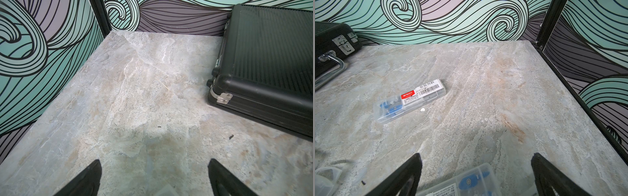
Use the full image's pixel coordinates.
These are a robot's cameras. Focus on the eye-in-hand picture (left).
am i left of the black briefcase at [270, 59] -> Yes.
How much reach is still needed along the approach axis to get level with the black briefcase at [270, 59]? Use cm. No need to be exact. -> ~12 cm.
